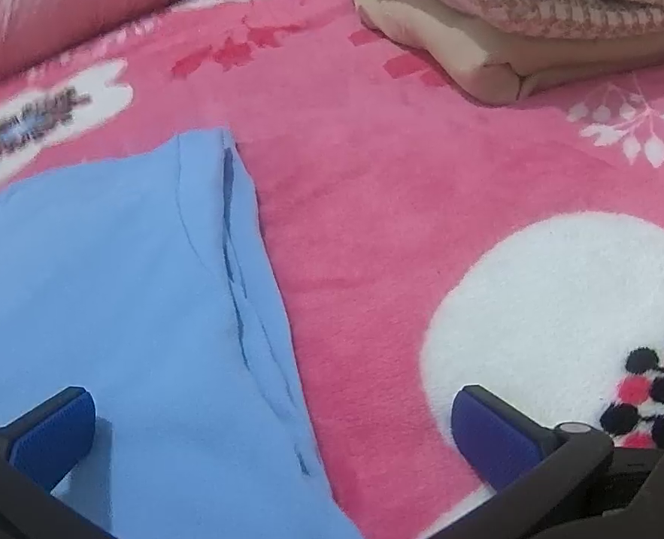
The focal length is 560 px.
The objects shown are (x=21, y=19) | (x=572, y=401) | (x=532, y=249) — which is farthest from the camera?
(x=21, y=19)

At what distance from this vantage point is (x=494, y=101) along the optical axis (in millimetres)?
269

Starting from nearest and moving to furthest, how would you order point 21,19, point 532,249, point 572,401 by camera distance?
point 572,401
point 532,249
point 21,19

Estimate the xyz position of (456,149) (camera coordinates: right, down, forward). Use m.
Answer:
(0.054, -0.051, 0.237)

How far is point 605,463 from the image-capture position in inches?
3.25

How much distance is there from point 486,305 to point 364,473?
62mm

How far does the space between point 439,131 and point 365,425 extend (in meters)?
0.160

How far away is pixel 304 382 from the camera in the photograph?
15.5 centimetres

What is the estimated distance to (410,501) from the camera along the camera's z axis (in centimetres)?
11.9

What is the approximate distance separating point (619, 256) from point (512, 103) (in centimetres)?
12.8

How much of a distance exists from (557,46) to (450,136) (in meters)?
0.071

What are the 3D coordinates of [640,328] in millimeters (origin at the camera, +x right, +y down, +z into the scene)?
(85, 16, 138)

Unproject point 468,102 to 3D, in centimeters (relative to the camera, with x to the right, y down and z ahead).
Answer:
(7.1, -8.5, 27.5)

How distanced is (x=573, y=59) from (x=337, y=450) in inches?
8.53

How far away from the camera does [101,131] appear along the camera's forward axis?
0.371m

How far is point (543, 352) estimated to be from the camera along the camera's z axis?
14.2cm

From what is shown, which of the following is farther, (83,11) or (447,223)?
(83,11)

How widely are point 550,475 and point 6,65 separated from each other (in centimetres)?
69.1

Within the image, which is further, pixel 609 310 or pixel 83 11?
pixel 83 11

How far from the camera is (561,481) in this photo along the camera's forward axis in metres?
0.076

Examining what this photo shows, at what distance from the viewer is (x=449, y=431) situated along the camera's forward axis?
0.132m

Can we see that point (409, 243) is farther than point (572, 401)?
Yes

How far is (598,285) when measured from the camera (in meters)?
0.155
